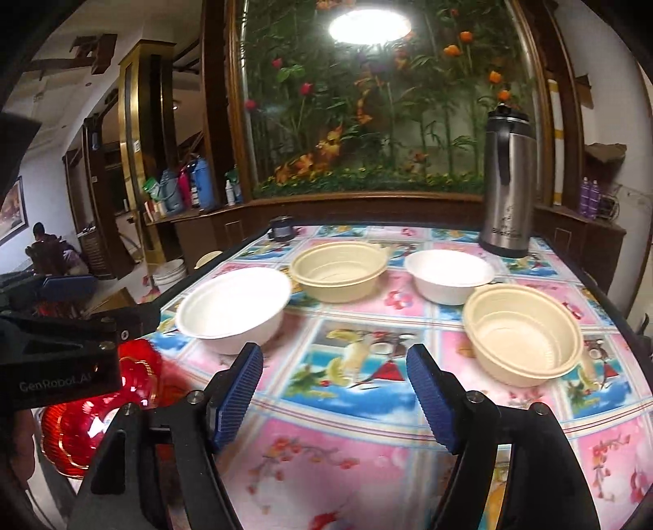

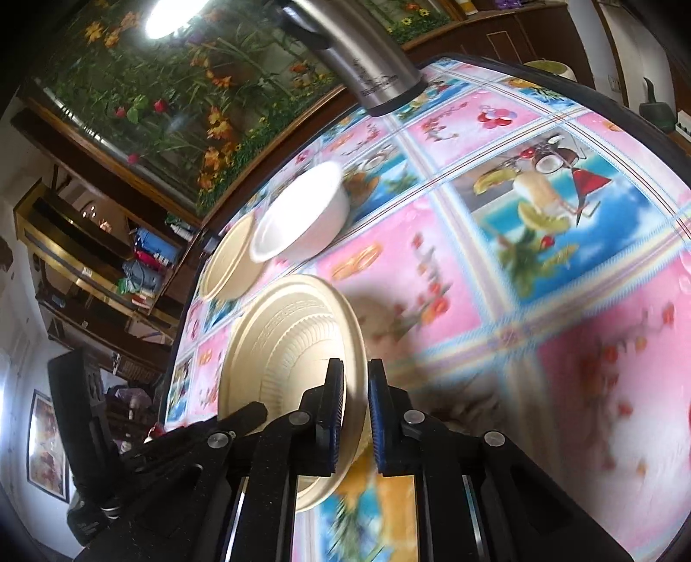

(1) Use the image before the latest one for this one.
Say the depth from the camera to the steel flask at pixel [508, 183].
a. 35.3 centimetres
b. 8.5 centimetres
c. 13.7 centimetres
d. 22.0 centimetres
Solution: a.
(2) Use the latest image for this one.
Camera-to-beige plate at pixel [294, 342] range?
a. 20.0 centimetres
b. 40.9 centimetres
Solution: a.
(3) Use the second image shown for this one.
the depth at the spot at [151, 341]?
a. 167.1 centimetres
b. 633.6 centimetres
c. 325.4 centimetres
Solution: c.
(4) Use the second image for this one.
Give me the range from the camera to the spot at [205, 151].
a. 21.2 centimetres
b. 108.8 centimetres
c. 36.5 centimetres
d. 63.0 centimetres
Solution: b.
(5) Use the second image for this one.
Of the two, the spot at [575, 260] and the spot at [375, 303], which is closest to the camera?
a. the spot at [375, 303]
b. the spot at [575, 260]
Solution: b.
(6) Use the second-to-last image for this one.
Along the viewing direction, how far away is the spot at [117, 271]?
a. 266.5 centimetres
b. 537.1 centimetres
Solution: a.
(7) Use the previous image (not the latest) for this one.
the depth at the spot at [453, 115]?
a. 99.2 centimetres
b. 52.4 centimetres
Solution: a.
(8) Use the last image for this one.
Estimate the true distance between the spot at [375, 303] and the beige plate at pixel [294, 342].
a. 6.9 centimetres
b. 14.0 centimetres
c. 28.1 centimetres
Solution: a.
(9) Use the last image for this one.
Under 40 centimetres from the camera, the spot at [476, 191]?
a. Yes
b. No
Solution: a.
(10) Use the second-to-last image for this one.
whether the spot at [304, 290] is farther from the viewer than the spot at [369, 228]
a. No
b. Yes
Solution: a.
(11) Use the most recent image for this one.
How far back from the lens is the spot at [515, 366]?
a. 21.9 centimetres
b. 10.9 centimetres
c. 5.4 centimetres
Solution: b.
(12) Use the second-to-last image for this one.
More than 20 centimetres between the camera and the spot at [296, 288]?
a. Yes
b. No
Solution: a.
